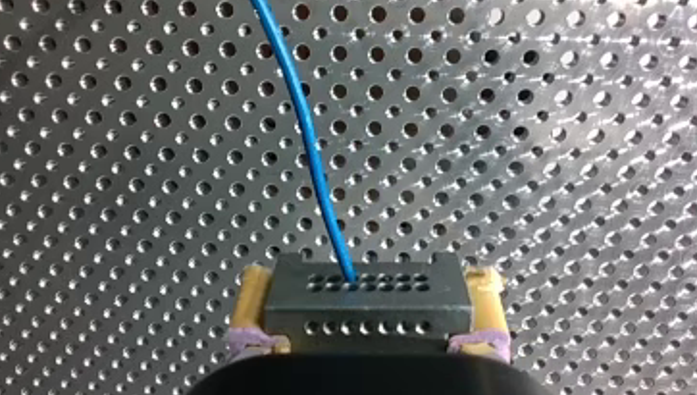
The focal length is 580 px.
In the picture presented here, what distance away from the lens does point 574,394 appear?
0.370 meters

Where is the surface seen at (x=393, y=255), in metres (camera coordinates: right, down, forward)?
(0.027, 0.035, 0.346)

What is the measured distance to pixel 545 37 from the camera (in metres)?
0.294

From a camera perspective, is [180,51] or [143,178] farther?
[143,178]

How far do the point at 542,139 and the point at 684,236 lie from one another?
0.338 feet

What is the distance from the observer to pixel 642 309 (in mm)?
343

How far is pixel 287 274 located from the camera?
0.114 m

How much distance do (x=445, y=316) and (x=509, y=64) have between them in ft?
0.751

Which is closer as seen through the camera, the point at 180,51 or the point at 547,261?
the point at 180,51

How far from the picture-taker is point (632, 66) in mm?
295

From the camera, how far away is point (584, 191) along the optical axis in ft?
1.051

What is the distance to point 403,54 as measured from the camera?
0.304m

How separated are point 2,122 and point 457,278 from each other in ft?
1.058

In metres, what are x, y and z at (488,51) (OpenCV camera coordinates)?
(0.072, -0.076, 0.299)

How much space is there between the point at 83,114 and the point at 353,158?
0.154 metres

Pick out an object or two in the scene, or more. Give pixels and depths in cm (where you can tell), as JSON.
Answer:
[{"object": "dark grey connector", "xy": [366, 297], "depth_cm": 10.4}, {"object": "blue cable", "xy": [307, 131]}]

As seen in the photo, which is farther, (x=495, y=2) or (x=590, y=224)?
(x=590, y=224)

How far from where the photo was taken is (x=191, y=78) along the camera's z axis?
0.319m
